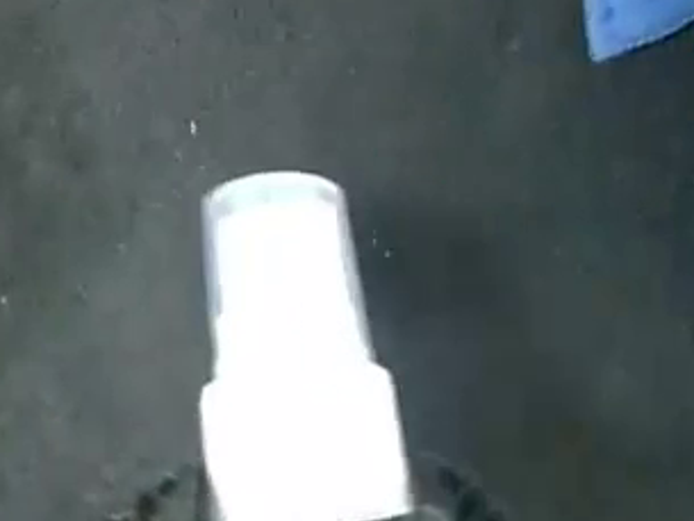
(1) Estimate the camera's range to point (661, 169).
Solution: Point (661, 169) has a depth from the camera of 16 cm.
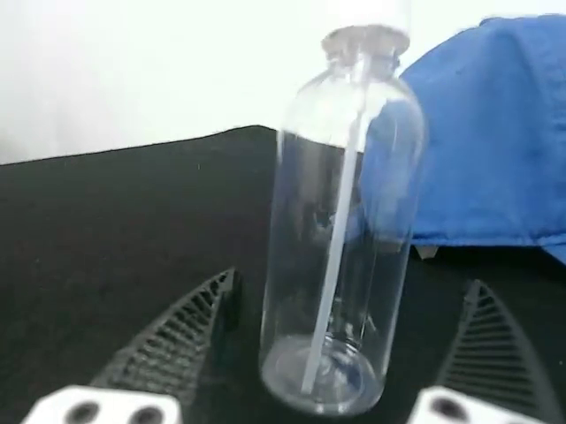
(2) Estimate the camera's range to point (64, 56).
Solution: Point (64, 56) has a depth from the camera of 90 cm.
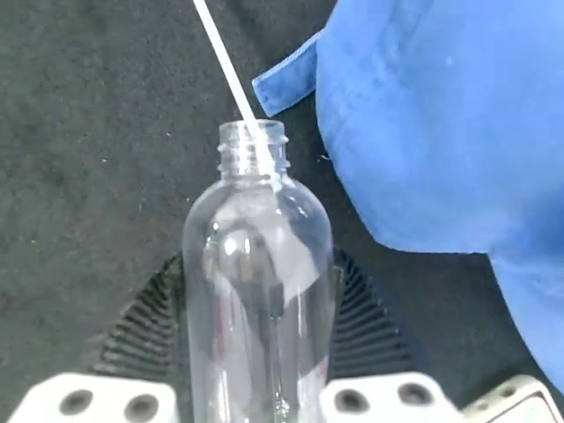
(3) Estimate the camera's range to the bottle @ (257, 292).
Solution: The bottle @ (257, 292) has a depth from the camera of 11 cm.
